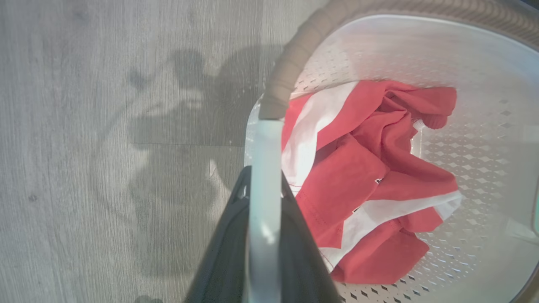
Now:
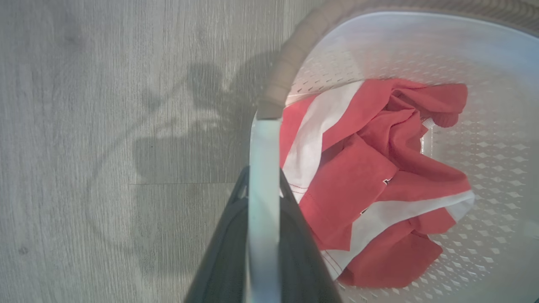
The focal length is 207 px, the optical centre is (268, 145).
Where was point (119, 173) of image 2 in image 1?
[120, 133]
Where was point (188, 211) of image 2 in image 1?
[178, 168]
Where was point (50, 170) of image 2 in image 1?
[58, 128]
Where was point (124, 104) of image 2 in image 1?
[124, 74]
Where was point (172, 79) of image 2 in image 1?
[166, 54]
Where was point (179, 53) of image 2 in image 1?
[172, 32]
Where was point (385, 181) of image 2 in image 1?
moved
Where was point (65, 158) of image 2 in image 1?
[72, 118]
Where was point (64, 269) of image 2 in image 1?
[69, 215]
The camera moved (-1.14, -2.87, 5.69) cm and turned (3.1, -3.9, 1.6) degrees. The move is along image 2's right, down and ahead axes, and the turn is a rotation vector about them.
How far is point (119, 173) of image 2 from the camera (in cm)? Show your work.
In image 1: (120, 133)
Lens distortion: small
With the camera's turn undone = (120, 133) rotated by (-3.1, 3.9, -1.6) degrees = (140, 148)
Disparity in y = 148 − 173 = -25 px
Pixels from centre = 148 − 145 = 3 px
Depth = (focal length × move down − pixels from centre × move ahead) ÷ disparity = (207 × (-2.87) − 3 × 5.69) ÷ (-25) = (-594.09 − 17.07) ÷ (-25) = -611.16 ÷ (-25) = 24.4 cm
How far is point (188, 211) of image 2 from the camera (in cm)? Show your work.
In image 1: (178, 168)
Lens distortion: small
With the camera's turn undone = (178, 168) rotated by (-3.1, 3.9, -1.6) degrees = (194, 181)
Disparity in y = 181 − 211 = -30 px
Pixels from centre = 181 − 145 = 36 px
Depth = (focal length × move down − pixels from centre × move ahead) ÷ disparity = (207 × (-2.87) − 36 × 5.69) ÷ (-30) = (-594.09 − 204.84) ÷ (-30) = -798.93 ÷ (-30) = 26.6 cm
